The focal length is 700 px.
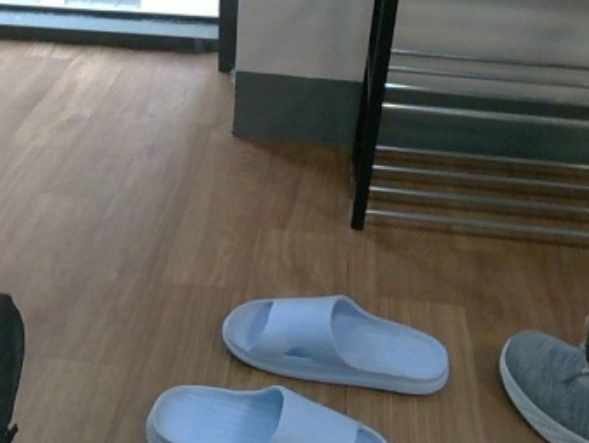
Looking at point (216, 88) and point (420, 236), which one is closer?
point (420, 236)

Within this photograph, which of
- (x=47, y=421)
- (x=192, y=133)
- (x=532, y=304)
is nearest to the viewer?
(x=47, y=421)

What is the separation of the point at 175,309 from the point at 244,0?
433 millimetres

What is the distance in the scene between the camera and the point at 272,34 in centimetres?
95.3

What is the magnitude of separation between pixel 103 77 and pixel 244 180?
0.41m

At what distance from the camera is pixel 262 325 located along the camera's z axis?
28.28 inches

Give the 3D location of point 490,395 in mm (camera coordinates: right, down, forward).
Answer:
(192, 170, 717)

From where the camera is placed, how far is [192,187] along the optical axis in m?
0.96

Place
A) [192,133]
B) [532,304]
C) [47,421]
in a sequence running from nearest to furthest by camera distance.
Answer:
[47,421], [532,304], [192,133]

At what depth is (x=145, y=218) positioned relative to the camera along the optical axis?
90.0cm

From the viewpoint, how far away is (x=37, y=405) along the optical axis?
26.10 inches

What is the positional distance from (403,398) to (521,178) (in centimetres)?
45.8

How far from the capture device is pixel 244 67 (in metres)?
0.99

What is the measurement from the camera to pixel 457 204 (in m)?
0.95

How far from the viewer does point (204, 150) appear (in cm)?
104.0

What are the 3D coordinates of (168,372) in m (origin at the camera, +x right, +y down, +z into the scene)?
(-0.129, 0.152, 0.708)

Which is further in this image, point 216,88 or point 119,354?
point 216,88

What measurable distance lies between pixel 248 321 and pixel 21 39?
0.91 m

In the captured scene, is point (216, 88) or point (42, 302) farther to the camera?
point (216, 88)

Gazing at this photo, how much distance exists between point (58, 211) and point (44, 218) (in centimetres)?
2.1

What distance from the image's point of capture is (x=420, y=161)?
104.6 cm

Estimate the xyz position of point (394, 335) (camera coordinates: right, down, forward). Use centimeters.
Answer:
(10.1, 11.5, 73.0)

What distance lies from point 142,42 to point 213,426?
896 mm
